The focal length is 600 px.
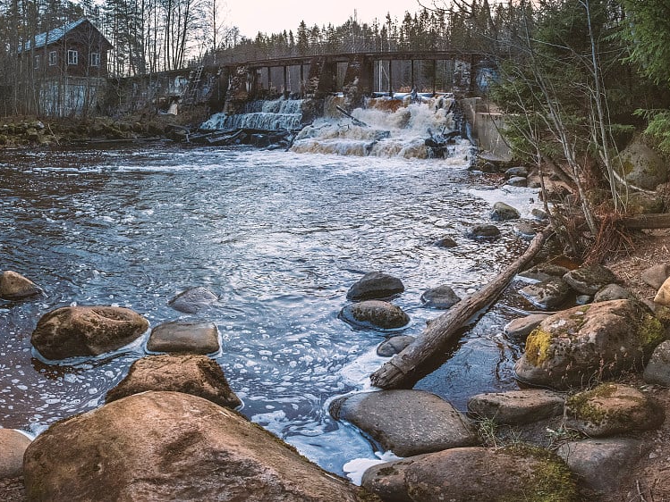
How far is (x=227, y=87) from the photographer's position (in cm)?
3769

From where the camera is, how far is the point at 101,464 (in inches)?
119

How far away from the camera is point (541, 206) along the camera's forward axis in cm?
1257

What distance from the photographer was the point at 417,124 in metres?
25.2

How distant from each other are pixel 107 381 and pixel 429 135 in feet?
65.7

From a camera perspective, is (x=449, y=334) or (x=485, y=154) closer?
(x=449, y=334)

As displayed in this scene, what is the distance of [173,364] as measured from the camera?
485 cm

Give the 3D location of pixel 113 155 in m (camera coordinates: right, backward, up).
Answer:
(-9.08, -24.39, 3.90)

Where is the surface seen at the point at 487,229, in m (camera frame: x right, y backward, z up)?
(2.65, -10.41, 0.38)

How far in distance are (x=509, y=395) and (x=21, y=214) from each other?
1113 centimetres

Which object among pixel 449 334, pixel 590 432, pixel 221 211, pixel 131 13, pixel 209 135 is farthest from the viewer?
pixel 131 13

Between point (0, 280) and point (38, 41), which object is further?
point (38, 41)

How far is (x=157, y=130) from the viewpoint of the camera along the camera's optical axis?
34.3 metres

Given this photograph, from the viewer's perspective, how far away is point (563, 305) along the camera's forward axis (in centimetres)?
693

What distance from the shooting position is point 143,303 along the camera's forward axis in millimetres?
7280

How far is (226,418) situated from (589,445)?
220 cm

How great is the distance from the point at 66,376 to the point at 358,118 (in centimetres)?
2413

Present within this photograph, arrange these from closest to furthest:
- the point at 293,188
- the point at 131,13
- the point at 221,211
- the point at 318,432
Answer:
1. the point at 318,432
2. the point at 221,211
3. the point at 293,188
4. the point at 131,13

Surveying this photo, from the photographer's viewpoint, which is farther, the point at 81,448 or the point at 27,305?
the point at 27,305

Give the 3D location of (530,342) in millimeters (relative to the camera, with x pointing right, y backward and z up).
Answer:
(1740, -5307, -814)

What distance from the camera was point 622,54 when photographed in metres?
10.2

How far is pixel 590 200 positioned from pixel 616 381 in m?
5.50

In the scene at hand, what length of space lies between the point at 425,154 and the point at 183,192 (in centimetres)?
970
